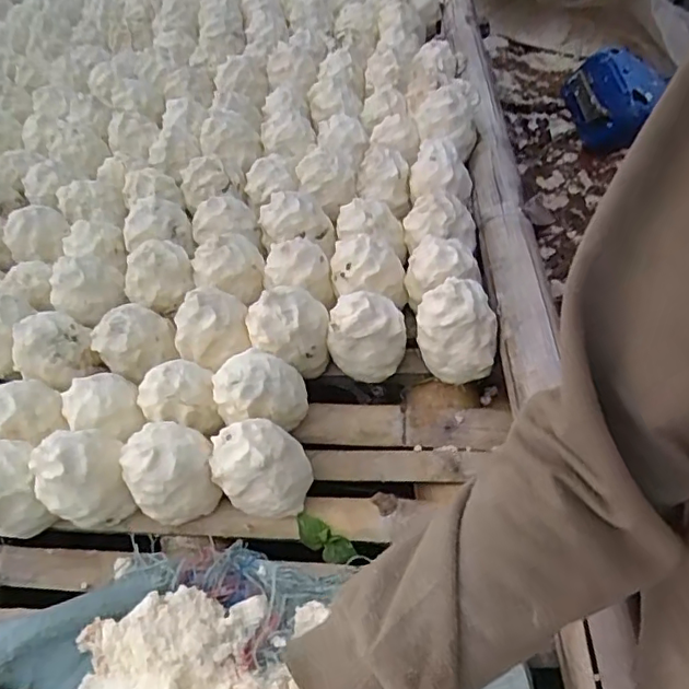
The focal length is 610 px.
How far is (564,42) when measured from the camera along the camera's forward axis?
7.454 ft

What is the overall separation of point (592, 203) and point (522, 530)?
1726 millimetres

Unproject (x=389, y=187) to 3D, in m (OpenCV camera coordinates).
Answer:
(0.060, -0.206, 0.803)

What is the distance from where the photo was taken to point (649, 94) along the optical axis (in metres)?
1.83

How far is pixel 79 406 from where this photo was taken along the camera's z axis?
63.4cm

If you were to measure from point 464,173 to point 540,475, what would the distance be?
22.12 inches

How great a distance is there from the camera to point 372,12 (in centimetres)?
111.6

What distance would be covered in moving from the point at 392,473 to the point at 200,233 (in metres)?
0.39

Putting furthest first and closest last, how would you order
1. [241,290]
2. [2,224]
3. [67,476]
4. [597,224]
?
1. [2,224]
2. [241,290]
3. [67,476]
4. [597,224]

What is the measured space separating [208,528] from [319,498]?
0.12m

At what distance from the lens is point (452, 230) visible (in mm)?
746

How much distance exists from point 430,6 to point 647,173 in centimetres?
101.7

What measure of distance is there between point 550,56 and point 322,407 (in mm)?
2084

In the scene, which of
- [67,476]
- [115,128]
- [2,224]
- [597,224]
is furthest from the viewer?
[115,128]

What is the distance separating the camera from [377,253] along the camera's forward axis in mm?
706

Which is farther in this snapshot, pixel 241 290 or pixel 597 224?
pixel 241 290

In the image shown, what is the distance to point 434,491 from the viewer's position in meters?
0.64

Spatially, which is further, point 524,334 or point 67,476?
point 524,334

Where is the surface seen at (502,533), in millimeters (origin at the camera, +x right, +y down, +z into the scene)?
(82, 98, 318)

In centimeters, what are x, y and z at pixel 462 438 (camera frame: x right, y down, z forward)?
(12.7, 10.1, 66.1)

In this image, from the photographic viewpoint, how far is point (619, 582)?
0.32 meters

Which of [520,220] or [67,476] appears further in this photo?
[520,220]

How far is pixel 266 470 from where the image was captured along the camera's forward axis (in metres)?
0.57
